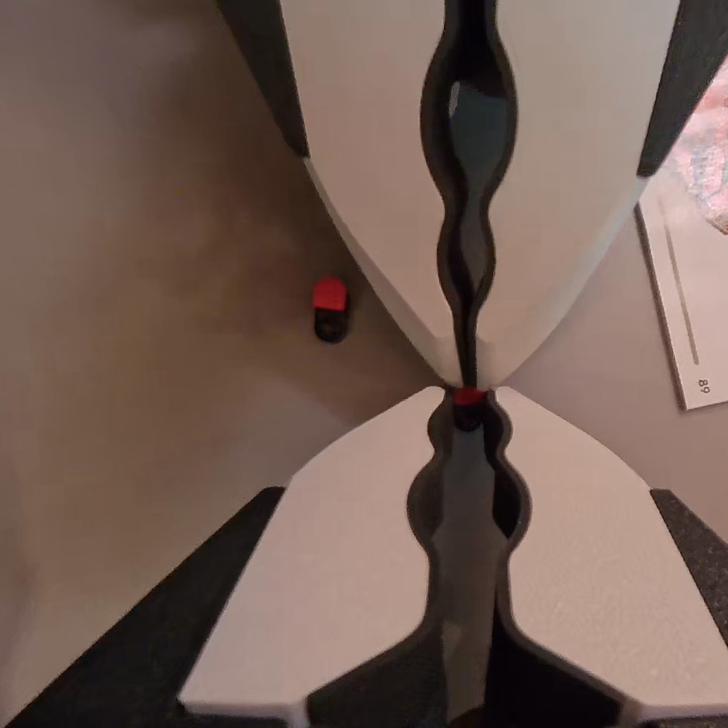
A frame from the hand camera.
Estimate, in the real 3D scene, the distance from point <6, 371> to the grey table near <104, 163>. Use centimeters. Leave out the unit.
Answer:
5.9
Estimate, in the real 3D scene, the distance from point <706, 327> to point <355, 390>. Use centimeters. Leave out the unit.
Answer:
9.4
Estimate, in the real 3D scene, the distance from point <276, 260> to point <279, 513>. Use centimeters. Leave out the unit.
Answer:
8.6
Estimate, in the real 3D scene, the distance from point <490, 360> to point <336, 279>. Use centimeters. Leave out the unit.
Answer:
5.0
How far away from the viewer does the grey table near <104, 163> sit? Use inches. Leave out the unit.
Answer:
6.8
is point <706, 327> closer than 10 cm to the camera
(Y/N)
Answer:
N
